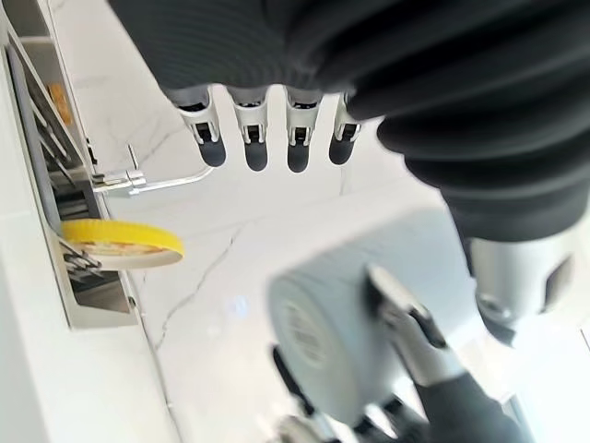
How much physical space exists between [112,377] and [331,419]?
264mm

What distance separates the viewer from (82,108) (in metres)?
0.771

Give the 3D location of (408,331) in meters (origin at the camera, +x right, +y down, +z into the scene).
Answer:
(0.071, 0.062, 0.187)

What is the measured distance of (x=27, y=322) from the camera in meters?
0.189

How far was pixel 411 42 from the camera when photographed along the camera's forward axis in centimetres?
5.1

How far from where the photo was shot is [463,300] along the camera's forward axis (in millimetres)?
235

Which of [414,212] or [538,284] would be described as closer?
[538,284]

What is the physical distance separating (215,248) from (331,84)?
77.0 cm

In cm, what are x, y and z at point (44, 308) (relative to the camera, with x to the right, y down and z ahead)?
(-19.4, 5.6, 22.1)

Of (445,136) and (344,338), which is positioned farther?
(344,338)

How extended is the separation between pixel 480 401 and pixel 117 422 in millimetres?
355

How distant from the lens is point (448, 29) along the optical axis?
0.162 ft

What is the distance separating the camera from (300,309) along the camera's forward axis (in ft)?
0.707

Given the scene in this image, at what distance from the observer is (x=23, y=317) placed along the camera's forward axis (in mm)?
187

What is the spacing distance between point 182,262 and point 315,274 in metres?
0.635

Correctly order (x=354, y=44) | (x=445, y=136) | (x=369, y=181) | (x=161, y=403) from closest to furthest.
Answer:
(x=354, y=44) < (x=445, y=136) < (x=161, y=403) < (x=369, y=181)

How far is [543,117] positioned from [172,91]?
101mm

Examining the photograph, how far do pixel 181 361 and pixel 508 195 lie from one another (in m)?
0.772

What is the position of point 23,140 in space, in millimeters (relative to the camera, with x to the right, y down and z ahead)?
(-259, -89, 271)

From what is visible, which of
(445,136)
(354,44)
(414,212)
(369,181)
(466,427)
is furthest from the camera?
(369,181)

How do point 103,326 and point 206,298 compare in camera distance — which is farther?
point 206,298

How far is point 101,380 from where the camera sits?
30.7 centimetres

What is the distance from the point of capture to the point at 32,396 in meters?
0.176
